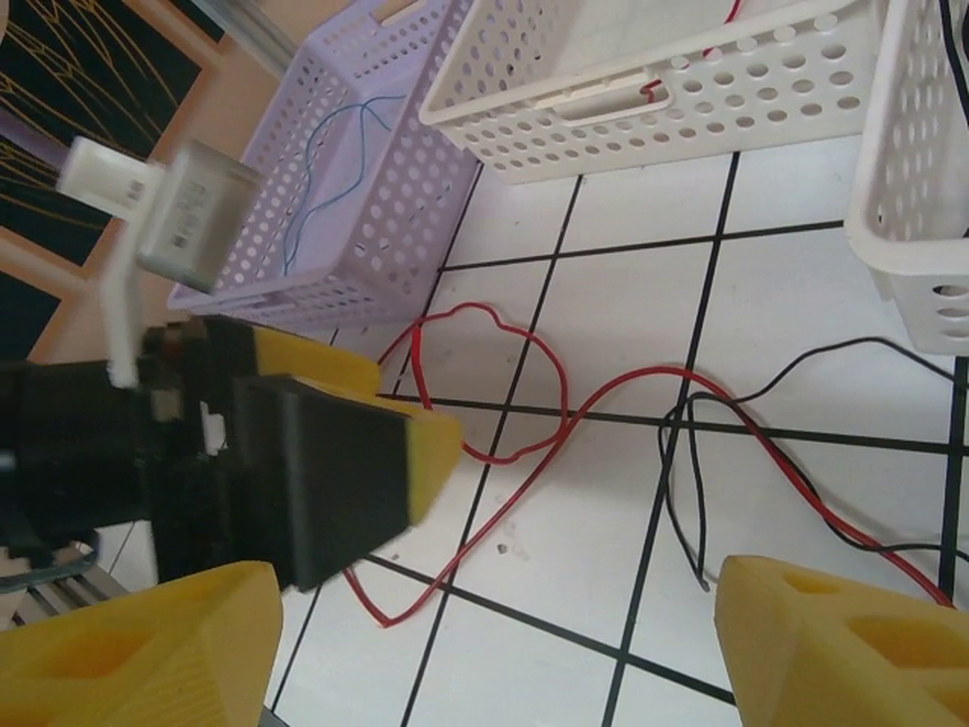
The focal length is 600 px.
Input: To bring the white basket at pixel <536, 90> over to the lilac basket at pixel <361, 268>, does the robot need to move it down or up in the image?
Output: down
Input: Which direction, right or left, would a robot push the lilac basket at pixel <361, 268> to get it to the white basket at pixel <536, 90>?
Output: right
